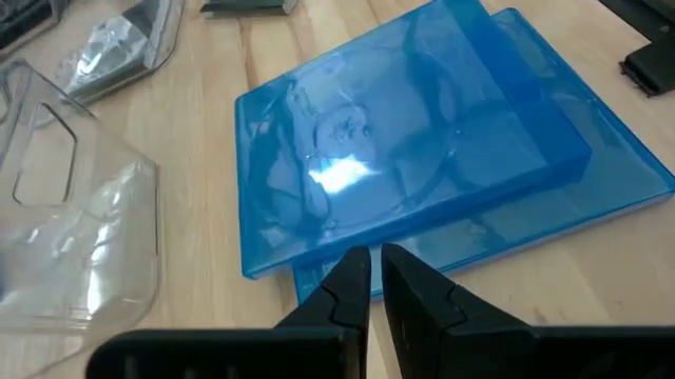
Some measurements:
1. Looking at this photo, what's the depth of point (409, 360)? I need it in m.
0.079
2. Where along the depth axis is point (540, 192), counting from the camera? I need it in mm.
153
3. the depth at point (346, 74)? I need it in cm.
20.9
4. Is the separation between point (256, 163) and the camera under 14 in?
yep
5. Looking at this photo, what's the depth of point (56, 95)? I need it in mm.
212
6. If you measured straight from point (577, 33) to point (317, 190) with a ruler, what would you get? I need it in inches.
6.7
